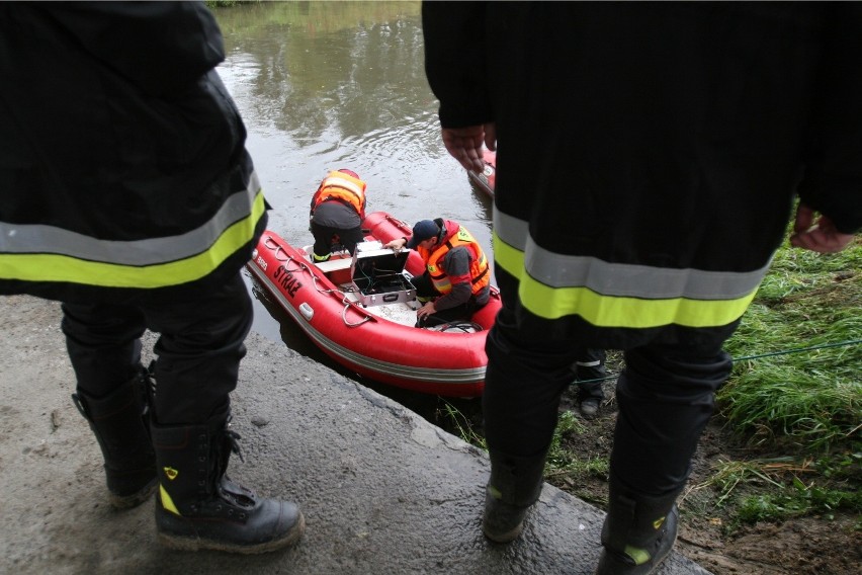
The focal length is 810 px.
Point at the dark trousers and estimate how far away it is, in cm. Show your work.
Location: (639, 394)
Endpoints: (486, 384), (710, 416)
Apparent size = √((710 − 486)² + (416 − 384)²) = 226 px
Real size ≈ 52.1 cm
Distance from the camera = focal length × real size / apparent size = 810 × 52.1 / 226 = 186.7 cm
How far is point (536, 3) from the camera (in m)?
1.56
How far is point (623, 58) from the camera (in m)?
1.51
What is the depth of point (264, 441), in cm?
253.2
